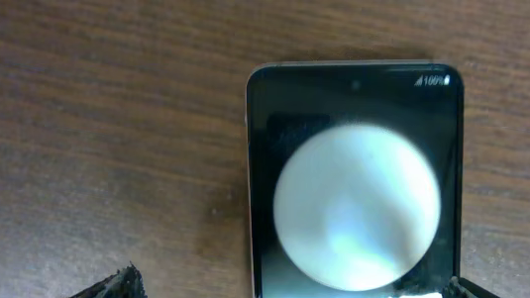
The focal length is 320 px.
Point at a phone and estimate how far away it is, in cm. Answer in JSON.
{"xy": [354, 122], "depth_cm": 10.5}
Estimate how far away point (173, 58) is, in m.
0.11
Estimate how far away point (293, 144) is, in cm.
10.6
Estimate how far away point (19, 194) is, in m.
0.11
